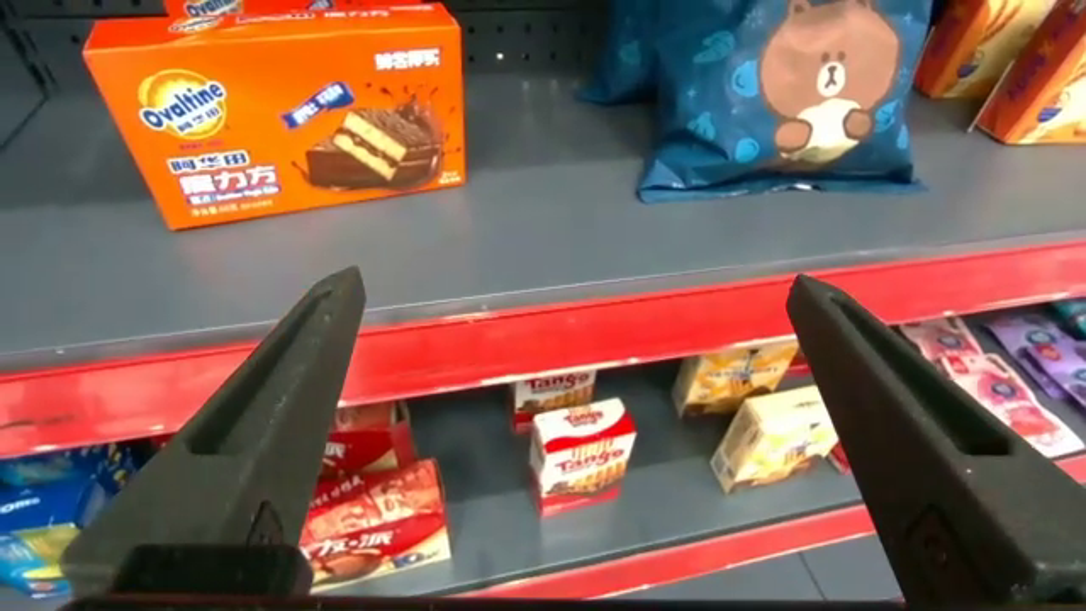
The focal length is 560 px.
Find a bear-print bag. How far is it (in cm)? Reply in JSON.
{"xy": [783, 70], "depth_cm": 33.1}
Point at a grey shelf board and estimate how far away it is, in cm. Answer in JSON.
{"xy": [540, 236], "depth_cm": 34.4}
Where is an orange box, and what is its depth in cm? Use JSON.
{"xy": [289, 112], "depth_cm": 30.6}
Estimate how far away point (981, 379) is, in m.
0.832
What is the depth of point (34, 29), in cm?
40.4
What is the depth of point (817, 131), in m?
0.343
